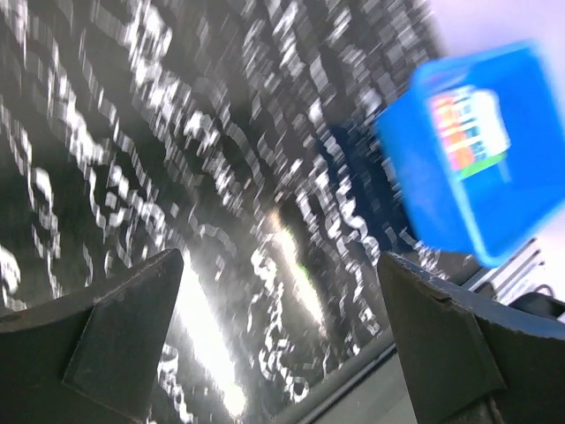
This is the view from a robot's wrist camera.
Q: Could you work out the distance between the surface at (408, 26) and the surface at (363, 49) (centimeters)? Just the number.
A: 15.3
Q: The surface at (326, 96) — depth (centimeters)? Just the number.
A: 55.6
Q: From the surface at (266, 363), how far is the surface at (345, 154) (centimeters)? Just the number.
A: 33.4
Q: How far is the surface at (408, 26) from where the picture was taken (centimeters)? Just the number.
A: 68.9
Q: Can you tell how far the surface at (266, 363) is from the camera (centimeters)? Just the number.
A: 43.8
